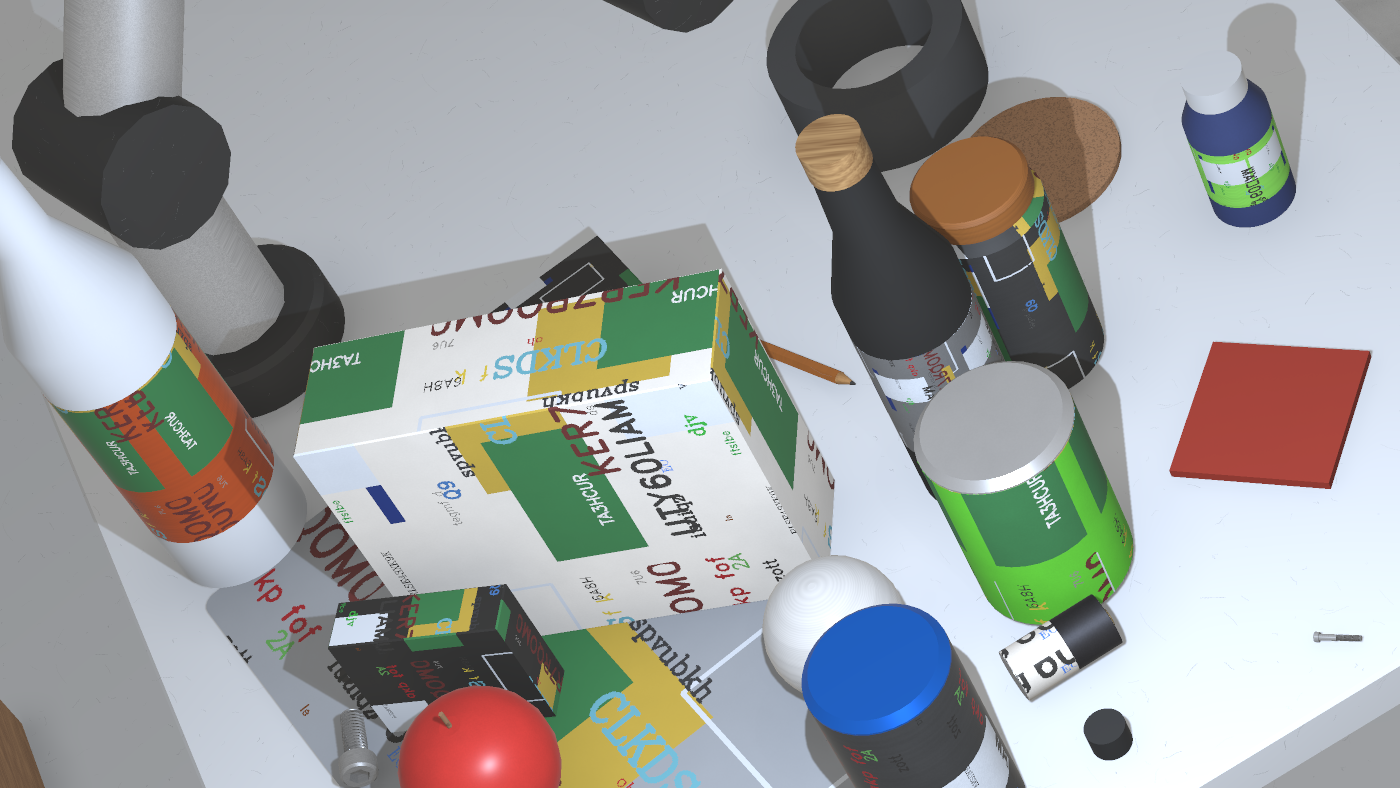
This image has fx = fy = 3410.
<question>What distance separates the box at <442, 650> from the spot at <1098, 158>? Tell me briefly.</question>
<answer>Roughly 0.43 meters.</answer>
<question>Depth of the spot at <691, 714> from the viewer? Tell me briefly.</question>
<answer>Maybe 1.61 meters.</answer>
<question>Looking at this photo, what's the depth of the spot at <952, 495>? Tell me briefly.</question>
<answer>1.50 meters or so.</answer>
